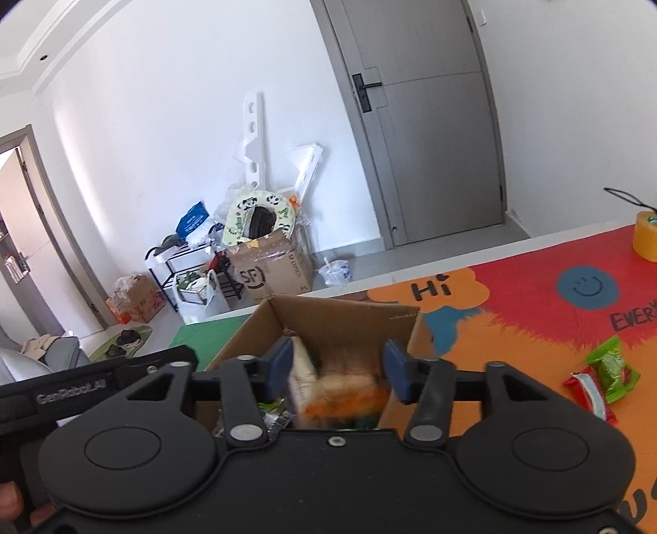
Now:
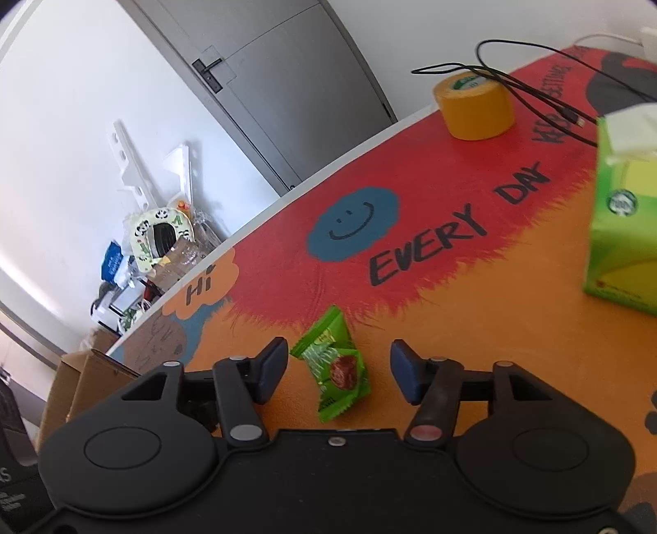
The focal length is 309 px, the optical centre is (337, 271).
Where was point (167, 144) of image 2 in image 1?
[298, 137]
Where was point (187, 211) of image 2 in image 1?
[296, 208]
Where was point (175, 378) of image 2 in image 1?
on the gripper
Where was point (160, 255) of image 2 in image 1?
[250, 236]
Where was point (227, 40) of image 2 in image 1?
[392, 68]
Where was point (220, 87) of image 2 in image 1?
[369, 109]
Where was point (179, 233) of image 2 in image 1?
[279, 225]
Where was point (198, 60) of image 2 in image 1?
[359, 75]
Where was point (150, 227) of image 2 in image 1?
[254, 207]
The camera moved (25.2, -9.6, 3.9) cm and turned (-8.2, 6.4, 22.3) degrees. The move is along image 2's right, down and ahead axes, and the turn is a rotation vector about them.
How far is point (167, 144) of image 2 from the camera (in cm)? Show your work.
Same point in image 1: (298, 137)
Lens distortion: too large to triangulate
Depth by eye ≈ 144.9 cm
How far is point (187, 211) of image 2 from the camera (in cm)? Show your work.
Same point in image 1: (296, 208)
Lens distortion: too large to triangulate
Depth by eye ≈ 148.3 cm
